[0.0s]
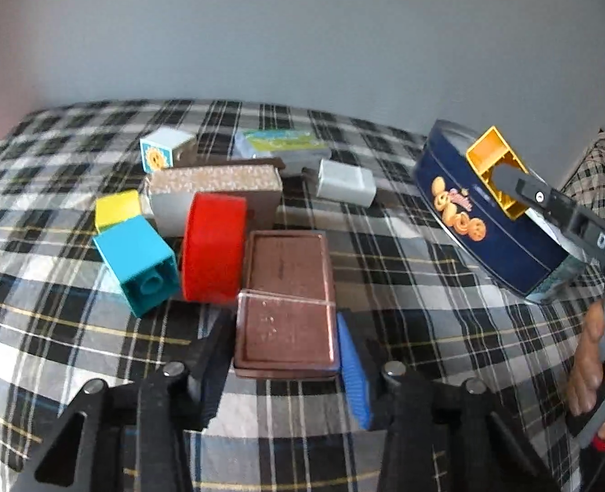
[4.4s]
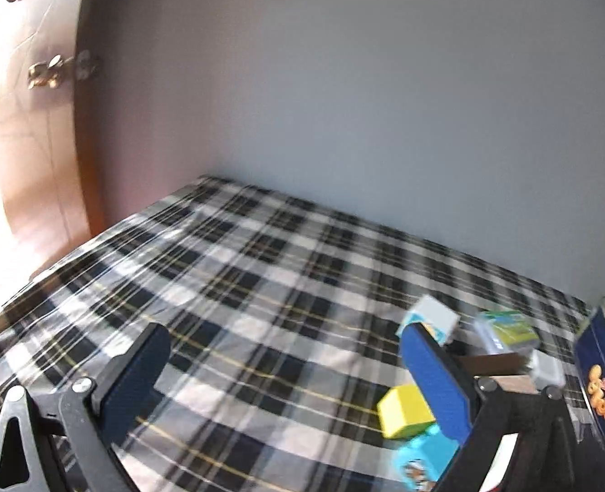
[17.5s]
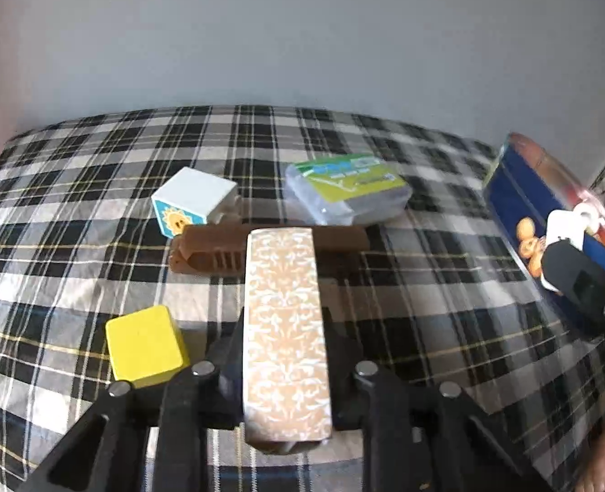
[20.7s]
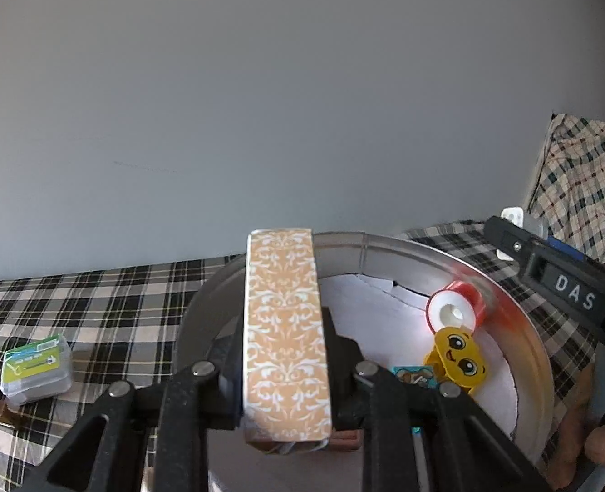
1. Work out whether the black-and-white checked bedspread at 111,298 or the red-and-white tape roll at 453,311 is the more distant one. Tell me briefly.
The black-and-white checked bedspread.
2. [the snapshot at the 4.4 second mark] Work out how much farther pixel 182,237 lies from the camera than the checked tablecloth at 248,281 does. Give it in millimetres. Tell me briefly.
38 mm more distance.
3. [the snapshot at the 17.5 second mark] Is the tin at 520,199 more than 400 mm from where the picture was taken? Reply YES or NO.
NO.
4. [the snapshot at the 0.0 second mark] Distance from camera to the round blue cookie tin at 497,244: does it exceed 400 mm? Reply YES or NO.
NO.
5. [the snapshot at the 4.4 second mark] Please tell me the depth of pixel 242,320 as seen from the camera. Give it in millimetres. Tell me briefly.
Approximately 210 mm.
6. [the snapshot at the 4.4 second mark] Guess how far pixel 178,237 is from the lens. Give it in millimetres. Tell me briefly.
The depth is 286 mm.
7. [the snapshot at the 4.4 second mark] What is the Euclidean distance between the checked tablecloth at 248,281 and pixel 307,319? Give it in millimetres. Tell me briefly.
It's about 66 mm.
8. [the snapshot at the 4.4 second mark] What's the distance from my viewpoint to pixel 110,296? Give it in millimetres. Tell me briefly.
About 195 mm from the camera.
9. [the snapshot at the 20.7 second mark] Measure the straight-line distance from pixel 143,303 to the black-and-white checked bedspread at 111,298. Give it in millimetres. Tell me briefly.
Approximately 46 mm.
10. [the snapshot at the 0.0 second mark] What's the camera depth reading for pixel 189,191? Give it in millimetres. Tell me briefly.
132 mm or so.
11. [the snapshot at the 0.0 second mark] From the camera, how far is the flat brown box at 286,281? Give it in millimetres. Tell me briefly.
Approximately 119 mm.
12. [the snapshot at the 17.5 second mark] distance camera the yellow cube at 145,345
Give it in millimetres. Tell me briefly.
Roughly 91 mm.
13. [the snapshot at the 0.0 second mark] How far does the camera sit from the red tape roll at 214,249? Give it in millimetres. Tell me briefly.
The red tape roll at 214,249 sits about 105 mm away.
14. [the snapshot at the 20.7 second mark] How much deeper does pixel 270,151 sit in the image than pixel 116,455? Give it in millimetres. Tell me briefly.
Around 268 mm deeper.
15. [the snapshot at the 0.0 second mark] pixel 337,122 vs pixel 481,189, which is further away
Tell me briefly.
Pixel 337,122 lies farther out.
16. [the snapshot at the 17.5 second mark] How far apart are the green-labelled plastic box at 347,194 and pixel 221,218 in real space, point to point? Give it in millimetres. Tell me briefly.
Estimated: 76 mm.
